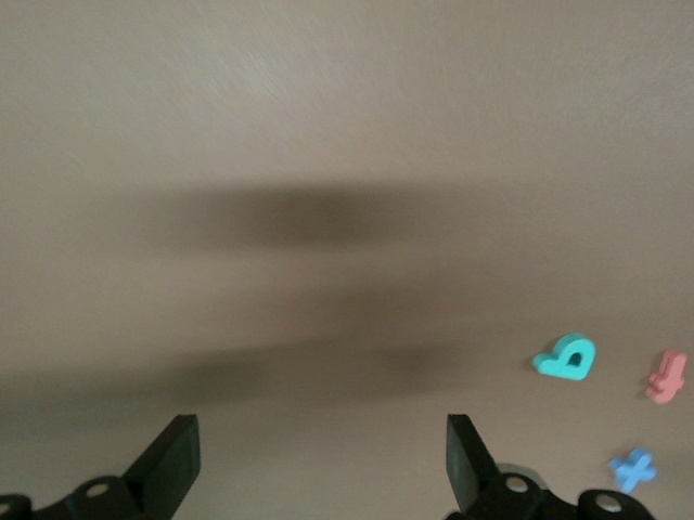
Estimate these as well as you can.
Find which of the spot at (27, 377) and the spot at (41, 85) lies farther from the camera.
the spot at (27, 377)

Distance of the spot at (41, 85) relative to the spot at (191, 438)?
15.4 centimeters

Please determine how far apart the spot at (370, 230) and the spot at (130, 268) are.
11.5 centimeters

Distance of the spot at (191, 438) from the lens?
14.5 centimeters

please estimate depth for the spot at (157, 217)
19.2 centimeters

